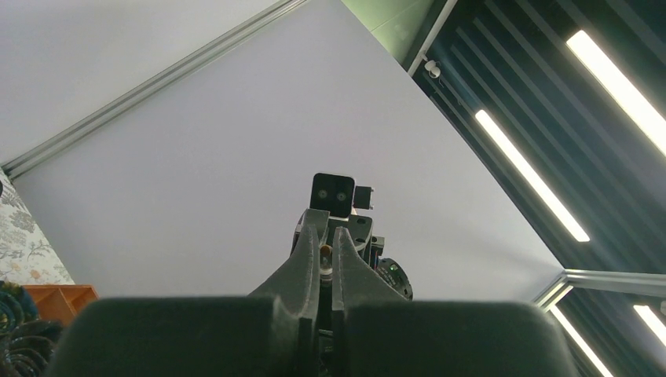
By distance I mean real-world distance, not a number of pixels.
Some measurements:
Now find how far pixel (210, 214) is from pixel (608, 102).
Answer: 2.28 m
Quick sanity check: pixel (210, 214) more than 1.3 m out from the camera? True or false?
Answer: false
What depth does the camera see pixel (535, 163) at?
Answer: 2.50 m
